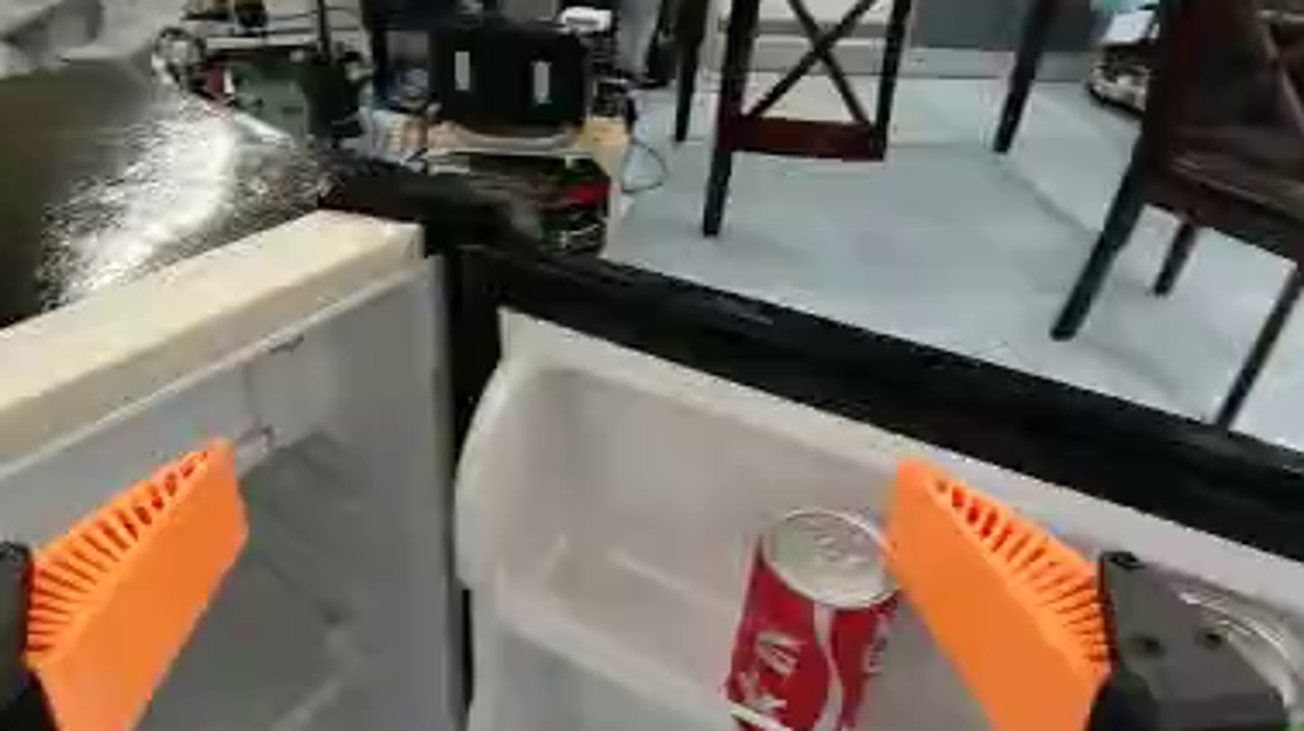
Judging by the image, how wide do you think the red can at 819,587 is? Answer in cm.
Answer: around 5.4cm
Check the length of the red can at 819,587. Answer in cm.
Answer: around 9.0cm
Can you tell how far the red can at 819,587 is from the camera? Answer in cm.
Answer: around 31.4cm
